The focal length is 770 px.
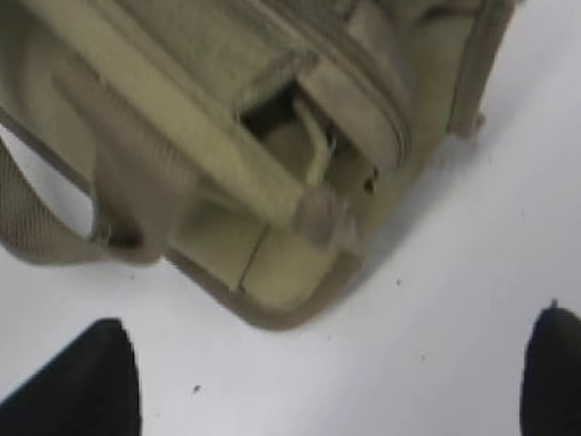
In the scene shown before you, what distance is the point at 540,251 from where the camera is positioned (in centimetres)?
37.4

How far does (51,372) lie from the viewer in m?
0.102

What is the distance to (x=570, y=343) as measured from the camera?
0.103 meters

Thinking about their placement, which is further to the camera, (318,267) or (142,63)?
(318,267)

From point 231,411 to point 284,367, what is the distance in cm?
3.2

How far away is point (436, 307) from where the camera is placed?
1.216ft

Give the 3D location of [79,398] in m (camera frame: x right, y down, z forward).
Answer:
(-0.026, 0.022, 0.099)

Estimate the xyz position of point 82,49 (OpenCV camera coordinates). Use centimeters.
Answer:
(-5.5, -4.5, 21.3)

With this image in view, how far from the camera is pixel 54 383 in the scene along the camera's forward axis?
99 mm

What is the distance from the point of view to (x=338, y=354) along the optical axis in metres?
0.367

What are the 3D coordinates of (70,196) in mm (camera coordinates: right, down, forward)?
(-110, -11, 397)

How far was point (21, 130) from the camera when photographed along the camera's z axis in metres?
0.394

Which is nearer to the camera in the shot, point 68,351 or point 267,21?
point 68,351

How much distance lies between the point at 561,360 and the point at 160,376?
11.45 inches

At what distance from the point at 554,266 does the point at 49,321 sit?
24.5cm

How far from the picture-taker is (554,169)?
0.384 meters

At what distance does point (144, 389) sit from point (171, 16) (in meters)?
0.211

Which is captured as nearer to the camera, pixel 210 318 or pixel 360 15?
pixel 360 15

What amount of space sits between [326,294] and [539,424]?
0.820 feet

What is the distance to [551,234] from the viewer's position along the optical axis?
376 millimetres

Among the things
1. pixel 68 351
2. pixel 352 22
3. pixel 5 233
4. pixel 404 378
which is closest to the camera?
pixel 68 351

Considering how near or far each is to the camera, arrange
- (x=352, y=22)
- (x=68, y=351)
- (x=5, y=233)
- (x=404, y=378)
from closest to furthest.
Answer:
1. (x=68, y=351)
2. (x=352, y=22)
3. (x=5, y=233)
4. (x=404, y=378)

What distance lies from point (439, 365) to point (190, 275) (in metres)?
0.127
